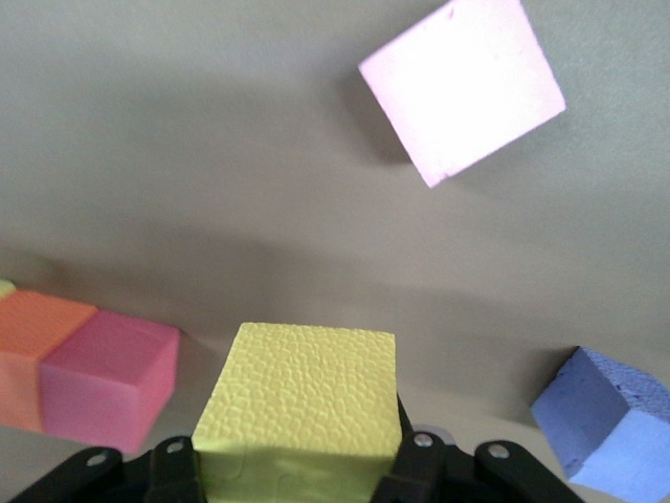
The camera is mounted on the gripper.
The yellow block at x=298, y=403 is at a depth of 118 millimetres.
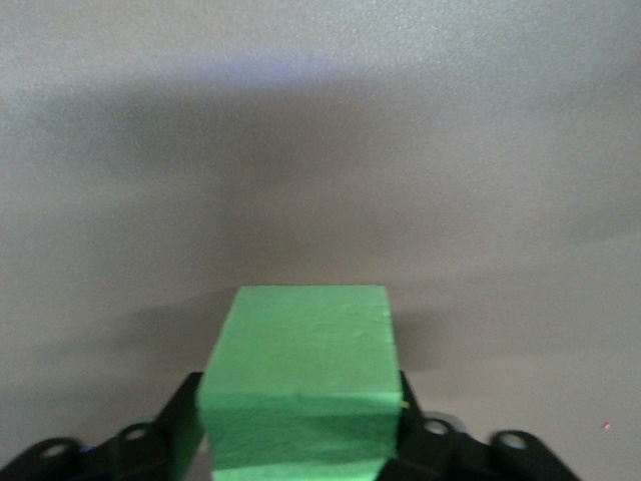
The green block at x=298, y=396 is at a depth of 107 millimetres.
